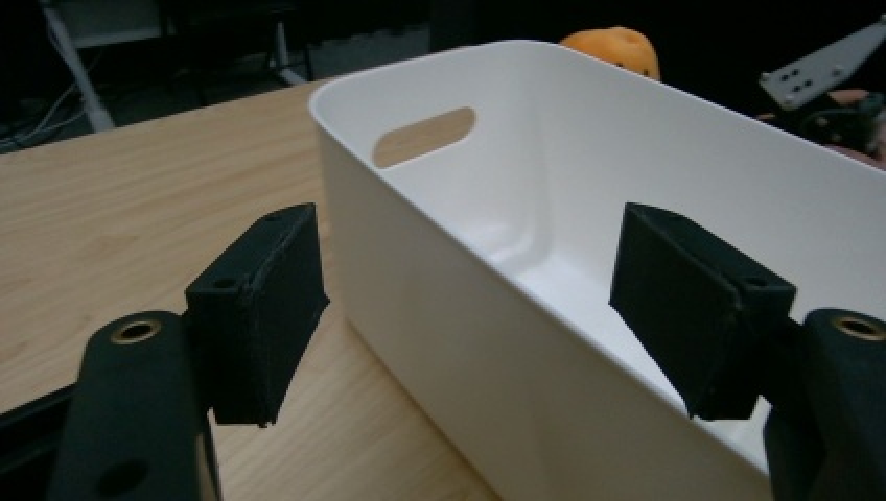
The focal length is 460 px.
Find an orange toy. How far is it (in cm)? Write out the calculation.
Pixel: (617, 44)
Edge pixels: (580, 31), (657, 59)
Size in the image = sqrt((657 - 580)^2 + (59 - 31)^2) = 82 px
Physical size: about 6.6 cm
Distance from the camera = focal length * physical size / size in the image = 460 * 6.6 / 82 = 37.0 cm
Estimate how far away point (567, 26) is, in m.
1.254
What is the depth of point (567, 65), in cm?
28.6
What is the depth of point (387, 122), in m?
0.257
